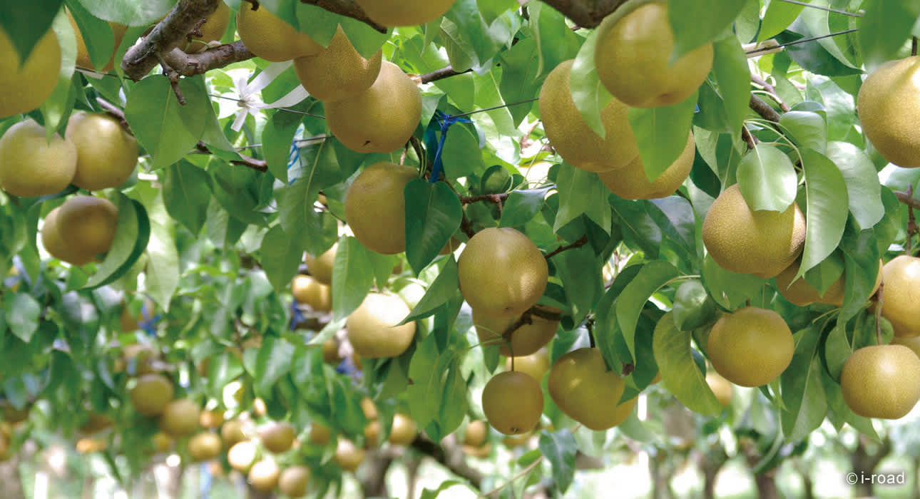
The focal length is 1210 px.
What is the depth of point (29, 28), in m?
0.807
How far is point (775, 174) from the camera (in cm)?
106.2
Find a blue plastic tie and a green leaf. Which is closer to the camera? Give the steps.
Blue plastic tie: at (441, 142), depth: about 128.9 cm
Green leaf: at (822, 209), depth: about 107.6 cm
Compare the depths: 107.6 < 128.9
Closer: green leaf
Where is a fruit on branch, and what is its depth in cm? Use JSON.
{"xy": [579, 130], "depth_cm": 98.4}
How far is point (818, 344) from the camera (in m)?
1.372
